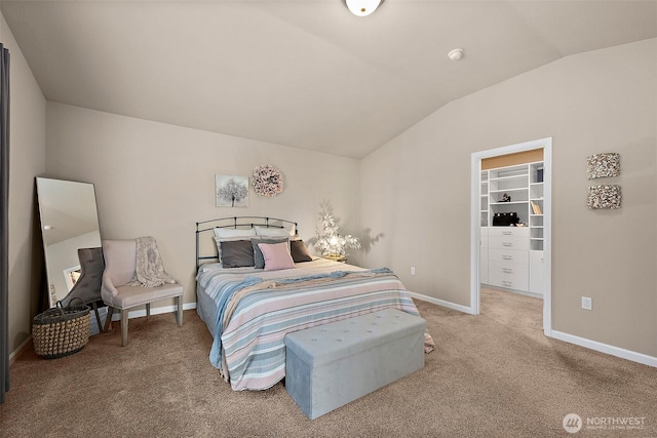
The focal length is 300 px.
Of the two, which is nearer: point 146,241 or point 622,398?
point 622,398

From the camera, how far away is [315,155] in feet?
16.9

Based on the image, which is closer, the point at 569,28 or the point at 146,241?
the point at 569,28

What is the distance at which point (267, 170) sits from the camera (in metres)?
4.48

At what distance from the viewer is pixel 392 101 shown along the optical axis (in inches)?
151

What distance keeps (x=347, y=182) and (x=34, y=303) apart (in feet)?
14.6

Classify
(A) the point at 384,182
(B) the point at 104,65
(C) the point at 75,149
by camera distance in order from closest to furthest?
1. (B) the point at 104,65
2. (C) the point at 75,149
3. (A) the point at 384,182

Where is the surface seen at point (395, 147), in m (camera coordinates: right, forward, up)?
(1.11, 4.90, 1.19)

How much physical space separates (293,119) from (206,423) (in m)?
3.43

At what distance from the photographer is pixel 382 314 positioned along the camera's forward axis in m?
2.53

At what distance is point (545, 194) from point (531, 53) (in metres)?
1.43

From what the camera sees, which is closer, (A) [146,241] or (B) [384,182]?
(A) [146,241]

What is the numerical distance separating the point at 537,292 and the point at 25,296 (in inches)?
250

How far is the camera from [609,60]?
108 inches

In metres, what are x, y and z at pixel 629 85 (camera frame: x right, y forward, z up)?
(2.69, 2.64, 1.19)

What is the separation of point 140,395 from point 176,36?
278 centimetres

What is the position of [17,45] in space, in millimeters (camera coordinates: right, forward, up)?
(-2571, 2451, 1436)

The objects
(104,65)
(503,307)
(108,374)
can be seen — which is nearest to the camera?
(108,374)

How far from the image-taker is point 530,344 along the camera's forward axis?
292cm

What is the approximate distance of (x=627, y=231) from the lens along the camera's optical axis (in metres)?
2.66

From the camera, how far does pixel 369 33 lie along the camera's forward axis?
2598 millimetres

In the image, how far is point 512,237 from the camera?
496 centimetres

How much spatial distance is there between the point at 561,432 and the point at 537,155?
4261 mm
